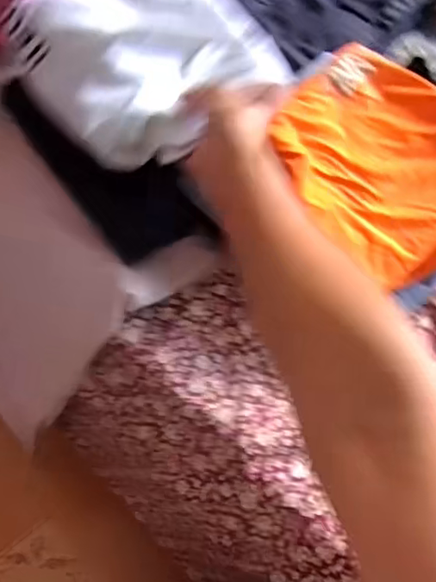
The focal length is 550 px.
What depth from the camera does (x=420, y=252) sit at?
511 mm

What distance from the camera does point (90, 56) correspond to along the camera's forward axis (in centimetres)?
52.4

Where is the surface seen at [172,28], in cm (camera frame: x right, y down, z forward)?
(-4.1, -23.6, 52.8)

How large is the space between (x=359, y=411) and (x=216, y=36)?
0.402 meters

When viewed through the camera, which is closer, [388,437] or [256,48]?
[388,437]

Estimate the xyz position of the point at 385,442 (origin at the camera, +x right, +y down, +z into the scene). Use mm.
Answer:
(71, 64, 230)

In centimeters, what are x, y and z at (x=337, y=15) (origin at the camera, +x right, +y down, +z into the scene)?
(13.9, -31.8, 68.5)

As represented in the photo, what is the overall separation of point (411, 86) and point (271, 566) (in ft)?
1.547

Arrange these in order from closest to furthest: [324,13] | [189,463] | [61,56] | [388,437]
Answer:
[388,437] < [189,463] < [61,56] < [324,13]

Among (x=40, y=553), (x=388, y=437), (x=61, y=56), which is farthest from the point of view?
(x=40, y=553)

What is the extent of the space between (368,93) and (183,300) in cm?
27.2

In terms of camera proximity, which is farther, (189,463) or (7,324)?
(7,324)

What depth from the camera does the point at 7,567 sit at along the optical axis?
73.8cm

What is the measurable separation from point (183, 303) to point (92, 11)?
0.278 m

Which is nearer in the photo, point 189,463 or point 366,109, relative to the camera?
point 189,463

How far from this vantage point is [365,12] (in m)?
0.696

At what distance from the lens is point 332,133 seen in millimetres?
535

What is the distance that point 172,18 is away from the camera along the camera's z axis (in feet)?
1.756

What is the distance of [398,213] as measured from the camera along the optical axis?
0.513 metres

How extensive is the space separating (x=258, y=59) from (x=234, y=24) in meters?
0.050

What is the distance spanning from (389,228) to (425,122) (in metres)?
0.126

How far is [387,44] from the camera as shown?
697 millimetres

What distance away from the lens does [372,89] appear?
567mm
